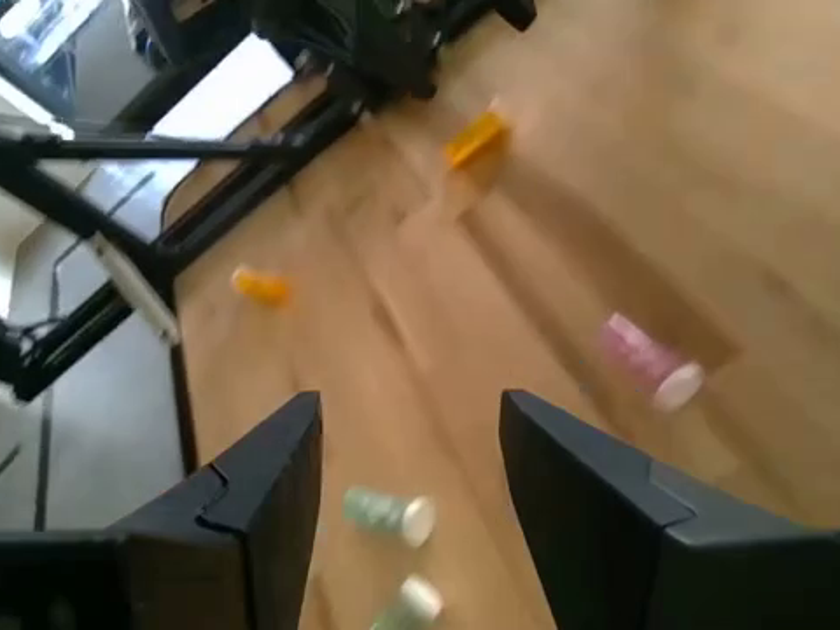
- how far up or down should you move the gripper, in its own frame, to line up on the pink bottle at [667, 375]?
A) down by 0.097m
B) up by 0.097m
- A) down by 0.097m
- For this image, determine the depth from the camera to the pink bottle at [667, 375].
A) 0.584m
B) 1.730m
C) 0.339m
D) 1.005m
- C) 0.339m
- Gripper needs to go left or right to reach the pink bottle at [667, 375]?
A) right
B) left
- A) right
